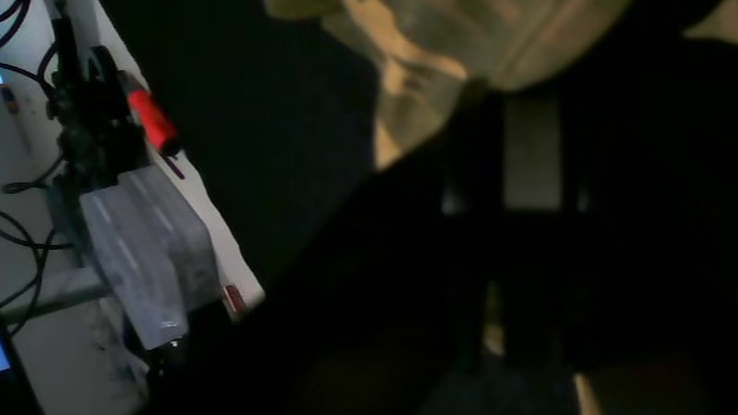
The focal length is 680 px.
Q: i need the depth for point x=116, y=58
[centimeters] A rough figure will do. Write numbers in words.
A: Sixty-two centimetres.
Q: What distance separates point x=88, y=215 from the camera (centimeters)? A rough figure will do. Write numbers in words.
A: Sixty centimetres.
Q: what depth is point x=63, y=404 at
[centimeters] A rough figure will do. Write numbers in words.
A: One hundred fifty-nine centimetres.
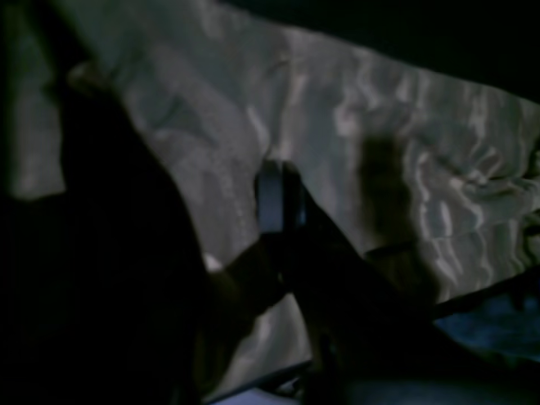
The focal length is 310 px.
Q: i need the depth for point x=291, y=93
[centimeters] A rough figure will do. Write numbers in words.
A: Twenty centimetres.
Q: What distance separates the t-shirt at x=345, y=129 from the camera (centimeters)? A rough figure will do. Write numbers in words.
A: Twenty-three centimetres.
Q: what depth is point x=291, y=115 at
[centimeters] A rough figure will do. Write numbers in words.
A: Twenty centimetres.
